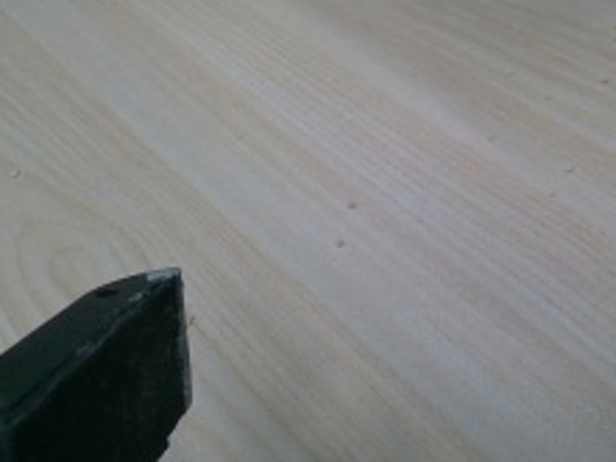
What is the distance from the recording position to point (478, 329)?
0.412ft

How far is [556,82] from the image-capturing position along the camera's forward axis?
16.4cm

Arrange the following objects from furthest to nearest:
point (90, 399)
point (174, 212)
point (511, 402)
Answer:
point (174, 212), point (511, 402), point (90, 399)

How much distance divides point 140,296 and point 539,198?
0.323 ft

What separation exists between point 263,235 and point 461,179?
2.02 inches

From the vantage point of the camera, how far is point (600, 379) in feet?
0.373

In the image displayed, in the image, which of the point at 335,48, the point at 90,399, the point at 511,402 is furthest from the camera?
the point at 335,48

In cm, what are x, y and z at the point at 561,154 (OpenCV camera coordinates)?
(6.5, -2.0, 14.9)

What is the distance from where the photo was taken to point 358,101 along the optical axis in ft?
0.571

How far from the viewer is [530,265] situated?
132mm

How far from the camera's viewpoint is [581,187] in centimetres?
14.1

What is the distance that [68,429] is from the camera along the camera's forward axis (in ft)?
0.223

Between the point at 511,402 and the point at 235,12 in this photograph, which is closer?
the point at 511,402

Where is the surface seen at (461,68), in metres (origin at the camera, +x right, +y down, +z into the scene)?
(0.045, -0.048, 0.175)

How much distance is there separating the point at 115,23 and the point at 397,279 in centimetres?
14.0

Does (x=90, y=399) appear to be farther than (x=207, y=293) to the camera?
No

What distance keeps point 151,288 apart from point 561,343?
8.2 cm

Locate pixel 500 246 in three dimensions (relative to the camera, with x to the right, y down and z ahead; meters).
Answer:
(0.045, 0.004, 0.137)

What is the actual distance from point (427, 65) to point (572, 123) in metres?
0.047

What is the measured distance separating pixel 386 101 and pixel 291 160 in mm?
33

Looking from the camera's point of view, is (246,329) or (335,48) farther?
(335,48)

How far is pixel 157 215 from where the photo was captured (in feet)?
0.531

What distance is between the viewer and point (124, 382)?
3.09 inches
